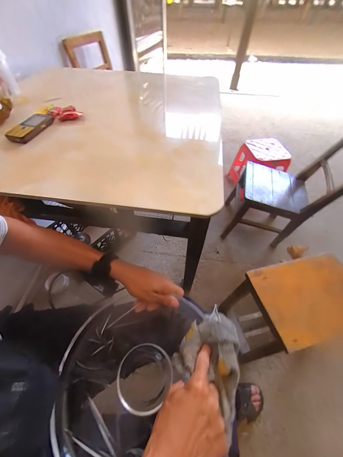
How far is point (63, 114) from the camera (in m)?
0.53
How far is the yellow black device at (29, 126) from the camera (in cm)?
47.6
